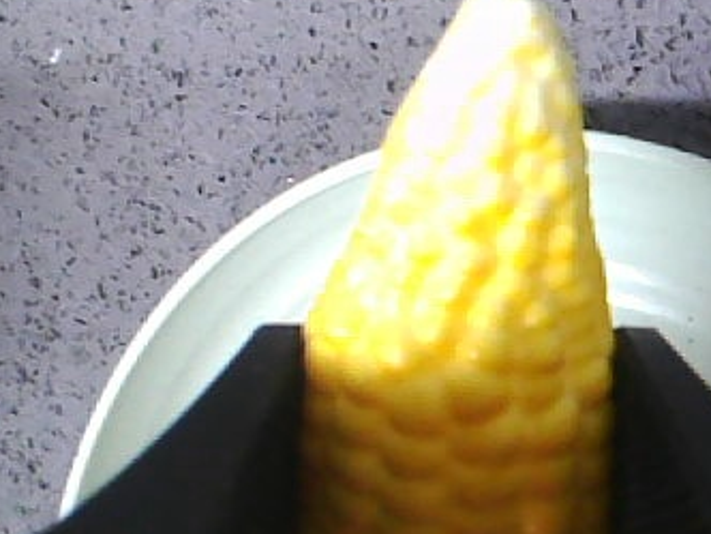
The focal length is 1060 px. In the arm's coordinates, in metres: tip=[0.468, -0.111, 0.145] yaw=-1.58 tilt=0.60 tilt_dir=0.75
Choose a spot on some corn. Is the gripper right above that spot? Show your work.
Corn: at (455, 442)
Spot straight below the gripper: (463, 408)
Error right in the image ≈ 0.007 m
Error up in the image ≈ 0.000 m
Image right, in the arm's axes = (cos(yaw), sin(yaw)) = (cos(-1.58), sin(-1.58)) = (-0.009, -1.000)
Image up, in the arm's axes = (-sin(yaw), cos(yaw)) = (1.000, -0.009)
Move = error right × image right + error up × image up = 0.007 × (-0.009, -1.000) + 0.000 × (1.000, -0.009) = (0.000, -0.007) m
Target = tip + move = (0.468, -0.111) + (0.000, -0.007) = (0.468, -0.118) m
Distance to move = √(0.000² + (-0.007)²) = 0.007 m
Lined up (within 0.02 m)? 0.007 < 0.02, so yes
